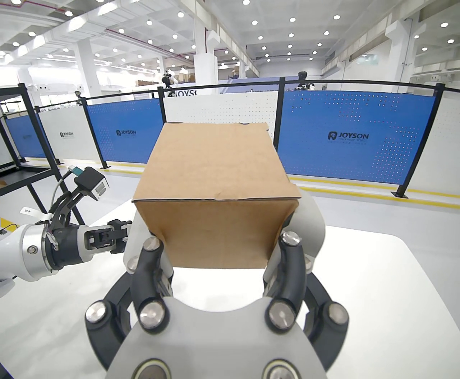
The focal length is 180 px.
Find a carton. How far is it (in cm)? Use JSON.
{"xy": [216, 193], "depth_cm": 8.4}
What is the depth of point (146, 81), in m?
5.393
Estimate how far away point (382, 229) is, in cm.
140.9
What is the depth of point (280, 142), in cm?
182.2
